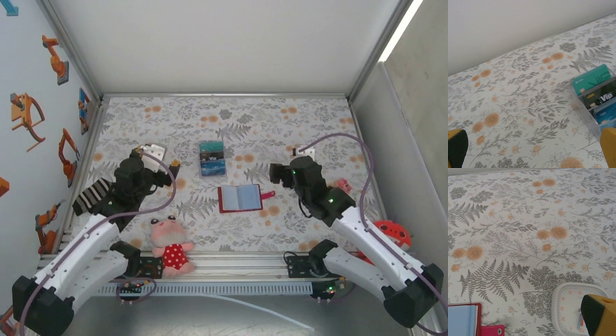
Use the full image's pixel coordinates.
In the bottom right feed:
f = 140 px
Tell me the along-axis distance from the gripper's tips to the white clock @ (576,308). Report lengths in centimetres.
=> about 9.6cm
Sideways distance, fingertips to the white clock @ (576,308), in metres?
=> right 0.108m
